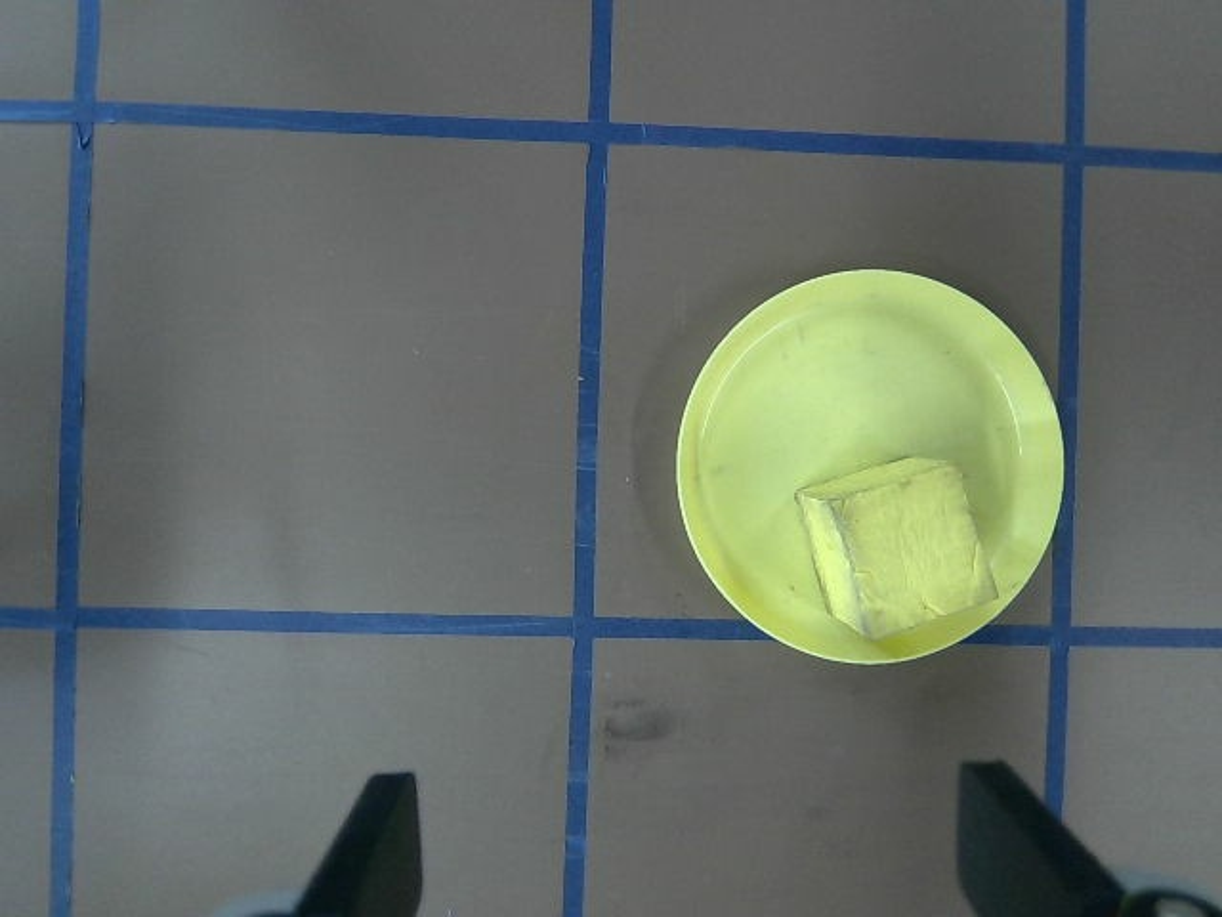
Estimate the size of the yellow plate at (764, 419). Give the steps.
Actual size ≈ 18.5 cm
Edges: (870, 270), (870, 663)
Size in pixels = 663 − 270 = 393 px
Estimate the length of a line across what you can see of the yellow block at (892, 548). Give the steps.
Actual size ≈ 7.6 cm
Edges: (815, 572), (974, 523)
Size in pixels = √((974 − 815)² + (572 − 523)²) = 166 px
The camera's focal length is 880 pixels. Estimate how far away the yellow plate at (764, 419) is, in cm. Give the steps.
Depth = focal length × actual size ÷ size in pixels = 880 × 18.5 ÷ 393 = 41.4 cm
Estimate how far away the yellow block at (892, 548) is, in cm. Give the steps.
Depth = focal length × actual size ÷ size in pixels = 880 × 7.6 ÷ 166 = 40.3 cm
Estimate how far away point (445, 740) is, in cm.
42.4
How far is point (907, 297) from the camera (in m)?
0.42
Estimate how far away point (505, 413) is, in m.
0.42
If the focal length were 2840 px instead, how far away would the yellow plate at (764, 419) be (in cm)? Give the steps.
Depth = focal length × actual size ÷ size in pixels = 2840 × 18.5 ÷ 393 = 133.7 cm
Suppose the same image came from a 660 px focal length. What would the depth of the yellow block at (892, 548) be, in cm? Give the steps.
Depth = focal length × actual size ÷ size in pixels = 660 × 7.6 ÷ 166 = 30.2 cm
